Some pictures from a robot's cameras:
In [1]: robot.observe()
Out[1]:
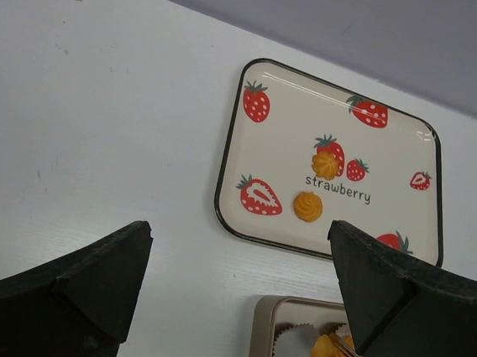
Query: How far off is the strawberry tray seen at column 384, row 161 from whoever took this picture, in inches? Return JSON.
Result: {"value_in": 19.8}
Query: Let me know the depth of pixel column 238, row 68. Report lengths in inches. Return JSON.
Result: {"value_in": 18.7}
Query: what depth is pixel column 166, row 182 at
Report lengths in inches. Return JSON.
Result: {"value_in": 15.7}
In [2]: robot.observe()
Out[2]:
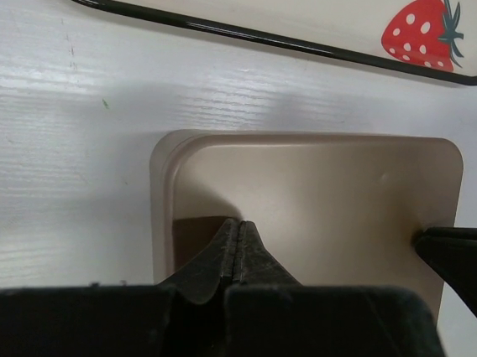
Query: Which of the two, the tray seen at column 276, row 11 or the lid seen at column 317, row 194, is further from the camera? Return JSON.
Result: {"value": "tray"}
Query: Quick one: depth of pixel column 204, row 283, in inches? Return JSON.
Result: {"value_in": 3.1}
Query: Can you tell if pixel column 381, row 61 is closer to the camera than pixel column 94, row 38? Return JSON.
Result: {"value": false}
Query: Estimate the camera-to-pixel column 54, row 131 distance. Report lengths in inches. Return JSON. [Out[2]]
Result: {"value_in": 6.9}
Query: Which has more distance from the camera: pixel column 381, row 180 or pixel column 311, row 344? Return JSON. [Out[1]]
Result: {"value": "pixel column 381, row 180"}
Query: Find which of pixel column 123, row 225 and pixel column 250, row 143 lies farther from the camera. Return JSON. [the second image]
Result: {"value": "pixel column 123, row 225"}
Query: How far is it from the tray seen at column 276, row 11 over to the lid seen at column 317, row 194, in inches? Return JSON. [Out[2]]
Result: {"value_in": 4.7}
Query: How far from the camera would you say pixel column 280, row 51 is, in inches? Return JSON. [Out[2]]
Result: {"value_in": 8.3}
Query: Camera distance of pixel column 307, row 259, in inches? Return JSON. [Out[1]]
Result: {"value_in": 16.6}
